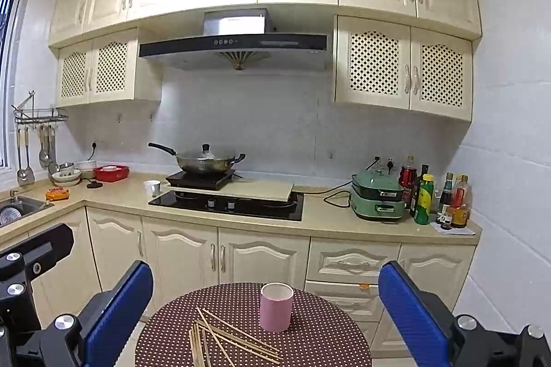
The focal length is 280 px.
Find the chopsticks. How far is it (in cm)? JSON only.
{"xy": [222, 348], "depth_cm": 57.1}
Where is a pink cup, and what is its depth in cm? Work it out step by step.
Position in the image: (276, 306)
Edge pixels: (259, 306), (292, 308)
Span in pixels = √((292 - 259)² + (308 - 306)²) = 33 px
Physical span ≈ 7.8 cm
Distance = focal length × physical span / span in pixels = 280 × 7.8 / 33 = 66.2 cm
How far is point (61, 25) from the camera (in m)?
1.259
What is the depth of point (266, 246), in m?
1.177
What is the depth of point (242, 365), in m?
0.524
